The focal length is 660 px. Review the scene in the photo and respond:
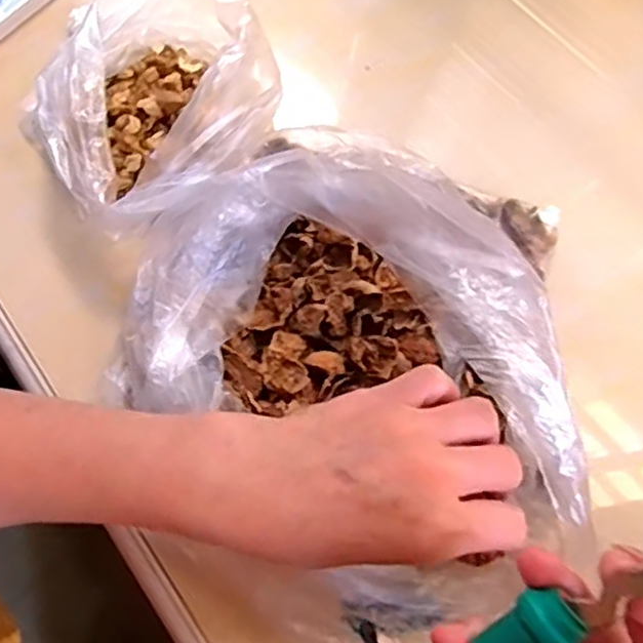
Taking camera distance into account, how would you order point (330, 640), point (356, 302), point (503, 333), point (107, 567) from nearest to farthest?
1. point (503, 333)
2. point (330, 640)
3. point (356, 302)
4. point (107, 567)

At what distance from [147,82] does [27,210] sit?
0.113 m

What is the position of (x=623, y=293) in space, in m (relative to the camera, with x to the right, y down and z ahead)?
(0.173, -0.019, 0.421)

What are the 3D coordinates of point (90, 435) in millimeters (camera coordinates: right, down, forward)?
(-98, 48, 277)

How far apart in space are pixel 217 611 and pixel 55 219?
0.243 m

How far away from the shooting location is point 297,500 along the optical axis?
0.897 feet

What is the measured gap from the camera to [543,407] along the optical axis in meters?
0.302

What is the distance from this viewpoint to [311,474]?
27.6 centimetres

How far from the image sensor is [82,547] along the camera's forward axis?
2.599 feet

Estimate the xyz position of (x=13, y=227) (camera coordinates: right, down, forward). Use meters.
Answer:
(-0.195, -0.059, 0.394)

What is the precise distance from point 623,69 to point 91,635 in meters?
0.781

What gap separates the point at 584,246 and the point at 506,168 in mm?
68

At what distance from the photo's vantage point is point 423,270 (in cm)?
31.3

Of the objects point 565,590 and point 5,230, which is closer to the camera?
point 565,590

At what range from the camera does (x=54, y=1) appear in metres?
0.432

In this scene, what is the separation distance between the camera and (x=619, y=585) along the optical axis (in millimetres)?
223

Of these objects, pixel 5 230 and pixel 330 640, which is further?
pixel 5 230

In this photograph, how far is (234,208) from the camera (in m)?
0.335

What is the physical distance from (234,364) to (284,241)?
0.261 feet

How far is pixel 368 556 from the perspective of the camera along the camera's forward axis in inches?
10.90

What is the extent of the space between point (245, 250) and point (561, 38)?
11.59 inches

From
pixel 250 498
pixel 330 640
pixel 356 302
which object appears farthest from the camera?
pixel 356 302

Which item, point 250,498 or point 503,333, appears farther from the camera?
point 503,333
